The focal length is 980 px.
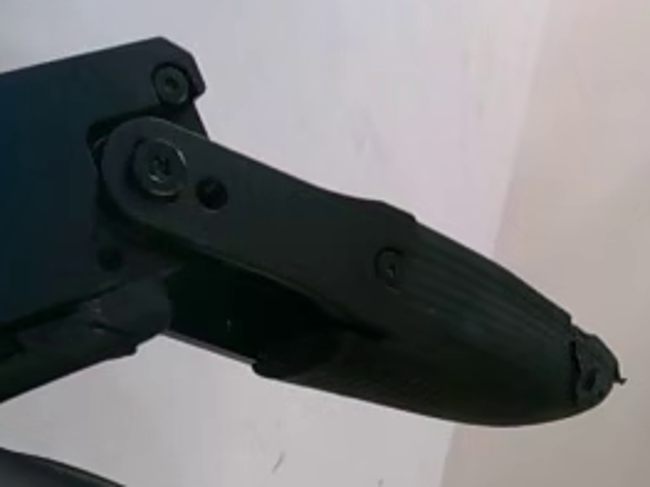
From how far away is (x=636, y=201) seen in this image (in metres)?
0.52

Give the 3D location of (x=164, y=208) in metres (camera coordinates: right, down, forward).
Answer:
(-0.014, -0.003, 0.085)

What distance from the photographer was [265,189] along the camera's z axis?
0.09 m

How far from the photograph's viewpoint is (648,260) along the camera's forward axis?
20.01 inches

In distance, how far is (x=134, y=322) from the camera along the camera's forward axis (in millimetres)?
86

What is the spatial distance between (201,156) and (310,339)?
2.3 centimetres

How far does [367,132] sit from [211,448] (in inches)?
5.81

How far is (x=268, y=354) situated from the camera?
10.2cm

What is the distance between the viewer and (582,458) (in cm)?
48.0

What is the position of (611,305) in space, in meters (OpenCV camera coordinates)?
(0.143, 0.032, 0.505)

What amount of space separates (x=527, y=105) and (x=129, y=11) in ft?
1.13

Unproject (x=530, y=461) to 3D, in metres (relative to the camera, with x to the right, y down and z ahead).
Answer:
(0.100, 0.108, 0.487)

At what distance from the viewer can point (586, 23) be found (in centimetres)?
57.2

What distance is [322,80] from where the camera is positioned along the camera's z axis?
1.187 ft

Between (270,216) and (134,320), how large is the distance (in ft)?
0.05

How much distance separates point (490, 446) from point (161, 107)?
43.2cm

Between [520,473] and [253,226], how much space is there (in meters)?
0.42

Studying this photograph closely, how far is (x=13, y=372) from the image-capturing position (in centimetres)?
8.0
